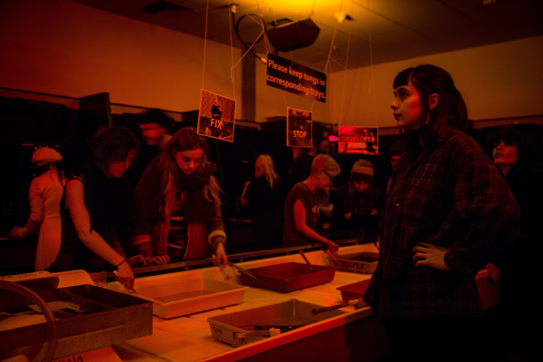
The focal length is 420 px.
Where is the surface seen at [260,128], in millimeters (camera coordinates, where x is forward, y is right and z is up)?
(4551, -122, 574)

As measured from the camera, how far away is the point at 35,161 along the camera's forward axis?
2.73 m

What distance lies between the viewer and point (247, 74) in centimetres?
502

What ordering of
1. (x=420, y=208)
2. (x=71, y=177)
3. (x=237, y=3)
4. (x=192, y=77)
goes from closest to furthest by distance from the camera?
(x=420, y=208), (x=71, y=177), (x=237, y=3), (x=192, y=77)

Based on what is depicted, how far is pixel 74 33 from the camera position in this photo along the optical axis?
378 centimetres

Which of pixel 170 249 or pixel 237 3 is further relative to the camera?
pixel 237 3

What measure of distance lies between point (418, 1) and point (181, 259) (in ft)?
9.44

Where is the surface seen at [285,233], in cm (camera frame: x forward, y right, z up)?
(304, 10, -39)

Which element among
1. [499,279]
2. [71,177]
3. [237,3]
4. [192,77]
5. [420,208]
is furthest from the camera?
[192,77]

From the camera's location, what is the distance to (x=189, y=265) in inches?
86.1

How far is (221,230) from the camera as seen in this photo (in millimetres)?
2406

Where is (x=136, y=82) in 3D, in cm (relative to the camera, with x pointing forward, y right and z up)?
(420, -135, 98)

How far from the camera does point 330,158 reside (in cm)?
323

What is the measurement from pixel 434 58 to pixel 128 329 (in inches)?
199

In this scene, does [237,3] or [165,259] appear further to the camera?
[237,3]

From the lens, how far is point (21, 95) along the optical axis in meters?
3.31

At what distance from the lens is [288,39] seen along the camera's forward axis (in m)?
2.81

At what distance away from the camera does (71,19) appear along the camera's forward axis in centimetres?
375

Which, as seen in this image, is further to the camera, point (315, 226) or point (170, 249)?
point (315, 226)

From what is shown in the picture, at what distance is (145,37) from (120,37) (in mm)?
263

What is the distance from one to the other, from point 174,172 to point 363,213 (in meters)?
1.75

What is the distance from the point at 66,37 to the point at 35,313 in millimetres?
3312

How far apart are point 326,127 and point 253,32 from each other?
4.95 ft
